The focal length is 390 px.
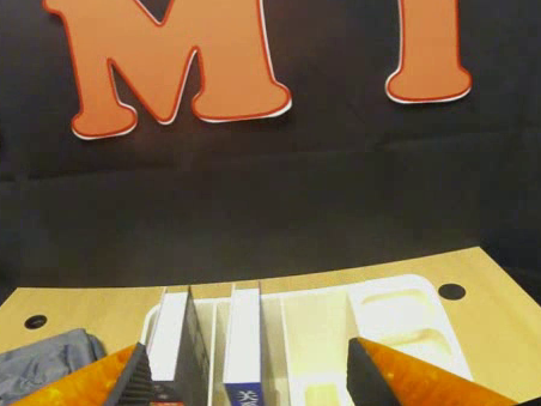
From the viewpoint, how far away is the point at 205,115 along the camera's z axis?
614mm

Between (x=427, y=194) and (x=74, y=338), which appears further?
(x=427, y=194)

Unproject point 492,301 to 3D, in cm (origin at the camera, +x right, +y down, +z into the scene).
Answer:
(41.6, 20.7, 60.8)

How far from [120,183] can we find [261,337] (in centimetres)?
45.7

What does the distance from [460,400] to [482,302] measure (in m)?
0.630

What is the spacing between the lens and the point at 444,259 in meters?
0.765

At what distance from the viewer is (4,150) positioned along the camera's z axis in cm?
60.4

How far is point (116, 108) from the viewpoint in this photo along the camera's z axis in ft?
1.937

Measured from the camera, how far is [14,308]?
2.309 ft

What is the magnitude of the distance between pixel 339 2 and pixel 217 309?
0.550 metres

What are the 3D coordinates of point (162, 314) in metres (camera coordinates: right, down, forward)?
(-0.111, 0.133, 0.376)

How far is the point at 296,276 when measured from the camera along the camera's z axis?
2.592 ft

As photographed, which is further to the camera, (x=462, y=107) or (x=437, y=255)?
(x=437, y=255)

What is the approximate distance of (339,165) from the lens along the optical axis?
2.215 ft

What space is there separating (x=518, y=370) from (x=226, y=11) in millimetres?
772

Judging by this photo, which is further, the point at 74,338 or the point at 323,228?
the point at 323,228

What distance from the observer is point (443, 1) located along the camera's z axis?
52.4cm

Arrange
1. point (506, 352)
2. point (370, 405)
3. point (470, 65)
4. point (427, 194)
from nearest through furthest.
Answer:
point (370, 405) < point (506, 352) < point (470, 65) < point (427, 194)

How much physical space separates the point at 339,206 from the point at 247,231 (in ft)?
0.602

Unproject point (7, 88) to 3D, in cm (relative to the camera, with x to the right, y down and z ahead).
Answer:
(-46.7, -23.3, 54.2)

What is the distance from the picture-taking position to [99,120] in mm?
598

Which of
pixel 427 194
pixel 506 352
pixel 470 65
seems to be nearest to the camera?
pixel 506 352

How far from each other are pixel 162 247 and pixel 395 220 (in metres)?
0.471
